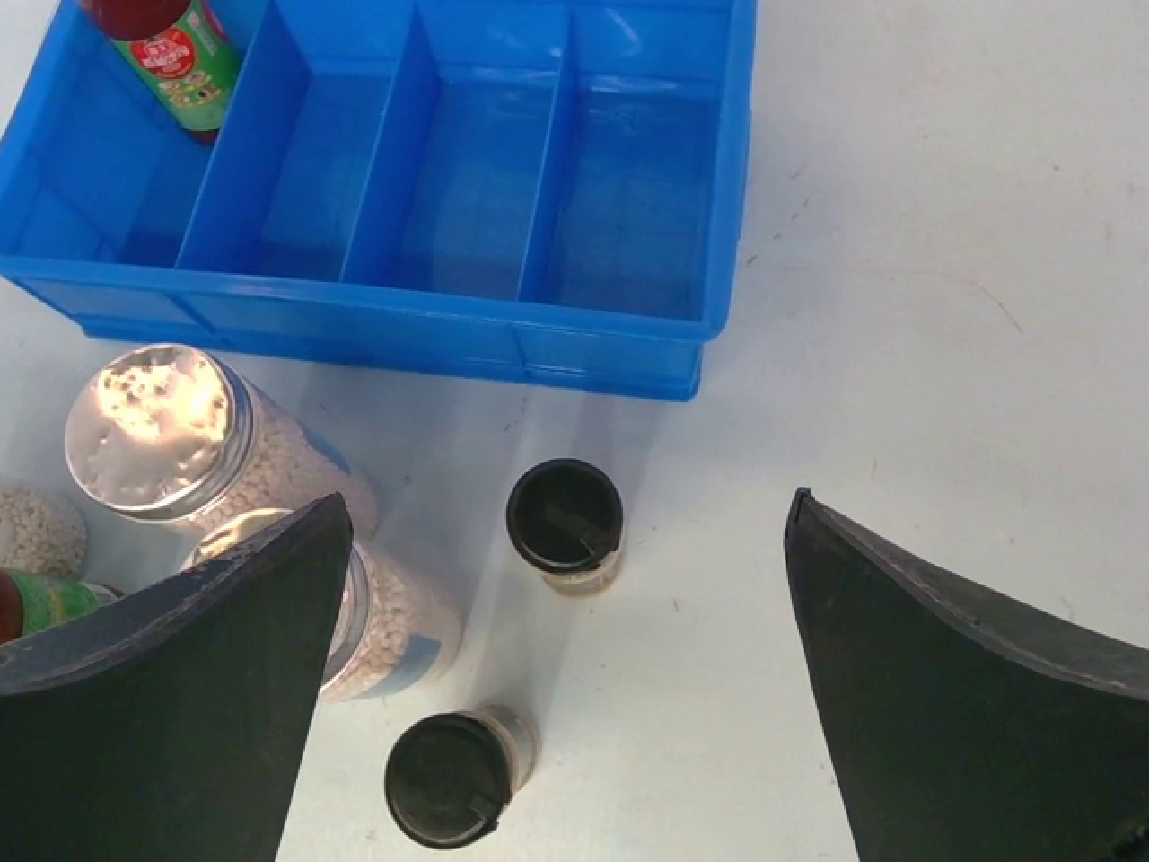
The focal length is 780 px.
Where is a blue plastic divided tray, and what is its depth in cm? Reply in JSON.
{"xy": [451, 211], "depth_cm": 42.9}
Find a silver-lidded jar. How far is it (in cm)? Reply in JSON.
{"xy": [187, 449], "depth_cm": 24.1}
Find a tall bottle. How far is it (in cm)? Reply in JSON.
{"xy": [166, 35], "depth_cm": 37.8}
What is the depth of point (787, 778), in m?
0.34
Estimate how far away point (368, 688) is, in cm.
27.2
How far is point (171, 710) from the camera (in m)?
0.08
